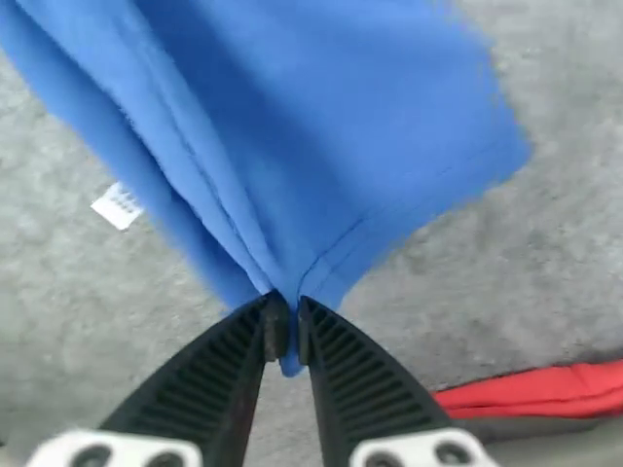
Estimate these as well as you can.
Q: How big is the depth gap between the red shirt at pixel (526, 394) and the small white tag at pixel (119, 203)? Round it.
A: 4 centimetres
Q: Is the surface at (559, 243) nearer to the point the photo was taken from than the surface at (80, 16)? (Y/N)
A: N
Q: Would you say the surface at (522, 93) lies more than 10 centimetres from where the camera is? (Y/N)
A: Y
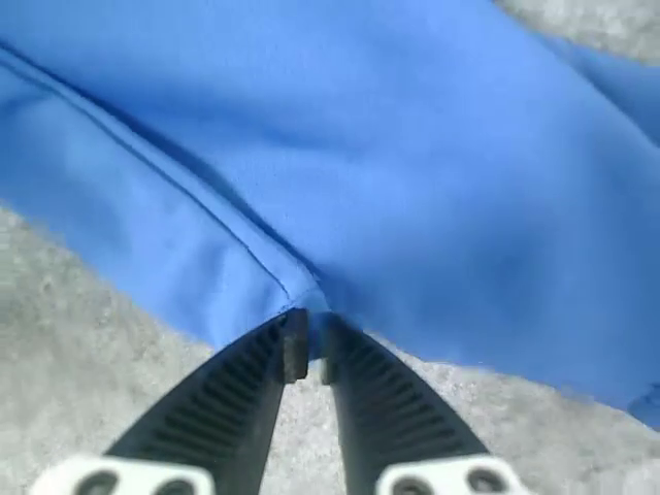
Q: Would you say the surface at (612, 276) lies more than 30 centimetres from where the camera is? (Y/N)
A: N
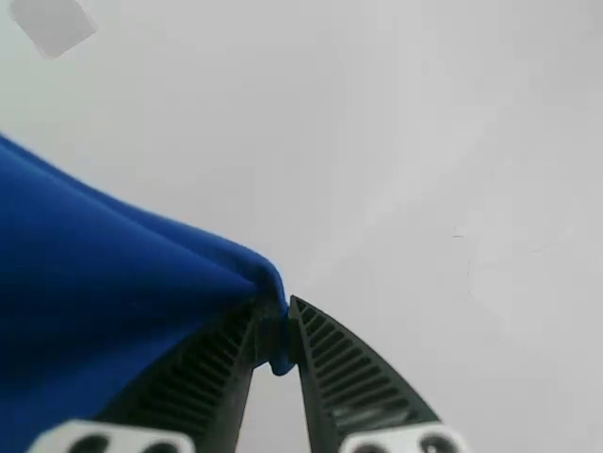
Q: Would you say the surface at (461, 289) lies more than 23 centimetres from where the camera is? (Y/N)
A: Y
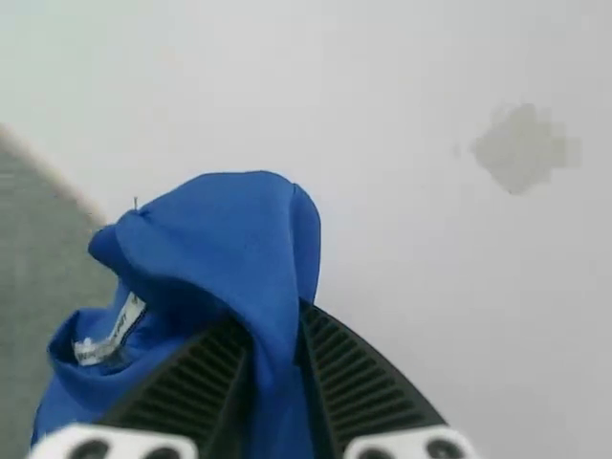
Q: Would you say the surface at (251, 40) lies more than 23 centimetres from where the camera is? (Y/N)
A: Y
